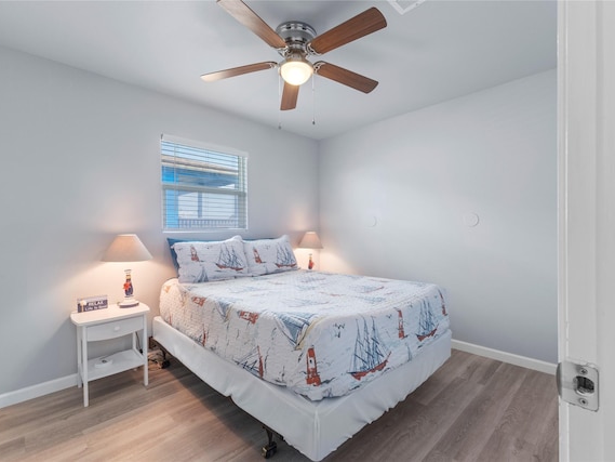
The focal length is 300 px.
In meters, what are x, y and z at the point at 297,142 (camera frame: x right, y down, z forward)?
(-0.13, -1.24, 4.23)

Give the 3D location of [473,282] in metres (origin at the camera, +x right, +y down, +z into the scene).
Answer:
(1.66, 0.52, 2.99)

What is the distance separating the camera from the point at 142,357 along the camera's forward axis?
8.23 feet

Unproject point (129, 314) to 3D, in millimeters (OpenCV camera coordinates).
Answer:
(-1380, 645, 2370)

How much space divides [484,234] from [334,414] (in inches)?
91.1

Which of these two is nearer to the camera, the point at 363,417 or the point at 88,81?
the point at 363,417

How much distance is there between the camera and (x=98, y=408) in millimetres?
2138

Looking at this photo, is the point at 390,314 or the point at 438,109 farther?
the point at 438,109

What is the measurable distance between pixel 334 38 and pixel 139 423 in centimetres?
266

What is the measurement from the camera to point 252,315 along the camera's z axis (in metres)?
1.85

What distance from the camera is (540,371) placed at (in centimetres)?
257

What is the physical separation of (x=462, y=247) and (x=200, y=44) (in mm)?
2920

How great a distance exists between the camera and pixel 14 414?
6.84 ft

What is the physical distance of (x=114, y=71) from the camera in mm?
2567

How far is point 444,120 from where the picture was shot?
315 centimetres

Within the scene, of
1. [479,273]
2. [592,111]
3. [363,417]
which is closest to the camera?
[592,111]

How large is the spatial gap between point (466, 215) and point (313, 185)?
7.01 ft

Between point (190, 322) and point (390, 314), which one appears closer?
point (390, 314)

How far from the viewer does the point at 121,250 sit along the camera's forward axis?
250 cm

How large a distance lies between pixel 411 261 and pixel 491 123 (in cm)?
159

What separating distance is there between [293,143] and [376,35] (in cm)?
221

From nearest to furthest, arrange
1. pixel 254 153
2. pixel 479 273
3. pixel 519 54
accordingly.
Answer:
pixel 519 54 → pixel 479 273 → pixel 254 153

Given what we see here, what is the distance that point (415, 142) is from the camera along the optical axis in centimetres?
339
